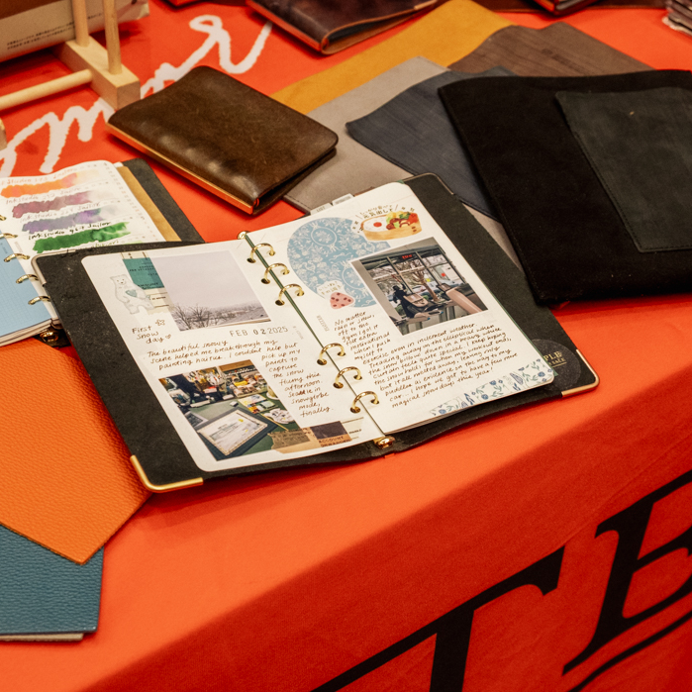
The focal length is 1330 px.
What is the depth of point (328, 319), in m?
0.738
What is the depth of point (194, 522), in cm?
65.9
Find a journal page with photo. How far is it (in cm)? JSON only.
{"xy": [398, 308], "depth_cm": 74.7}
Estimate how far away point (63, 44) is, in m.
0.922
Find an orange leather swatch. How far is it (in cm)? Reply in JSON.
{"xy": [26, 448], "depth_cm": 66.3}
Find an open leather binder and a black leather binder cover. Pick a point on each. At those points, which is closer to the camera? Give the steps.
Open leather binder: at (312, 338), depth ≈ 72.8 cm
Black leather binder cover: at (164, 437), depth ≈ 65.6 cm
Comparison: 65.6 < 72.8
Closer to the camera: black leather binder cover
